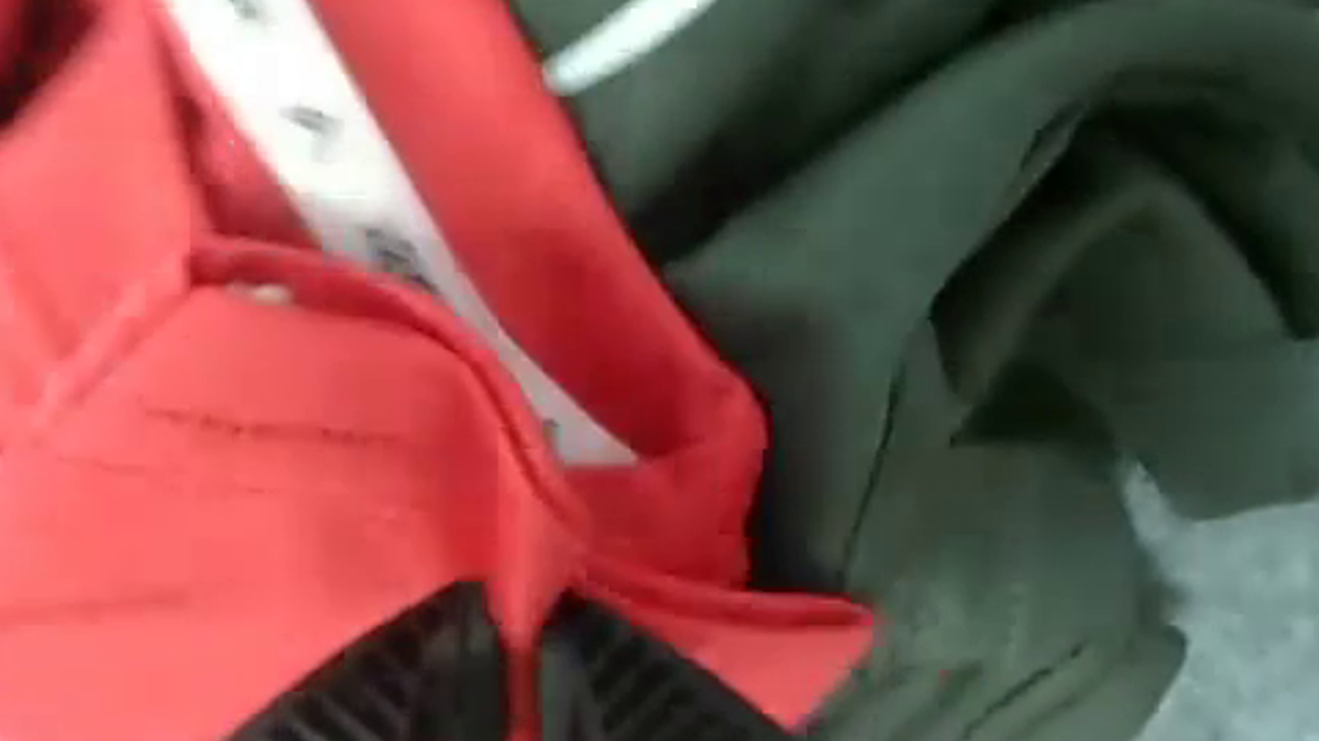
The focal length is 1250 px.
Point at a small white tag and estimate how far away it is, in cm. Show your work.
Position in the image: (251, 31)
Opposite edges: (276, 173), (370, 110)
Size in the image = sqrt((370 - 276)^2 + (173 - 110)^2) = 113 px
Actual size: about 1.4 cm
Distance = focal length * actual size / size in the image = 1250 * 1.4 / 113 = 15.5 cm
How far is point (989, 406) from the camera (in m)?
0.176
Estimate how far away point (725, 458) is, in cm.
14.5
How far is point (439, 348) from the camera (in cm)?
13.1
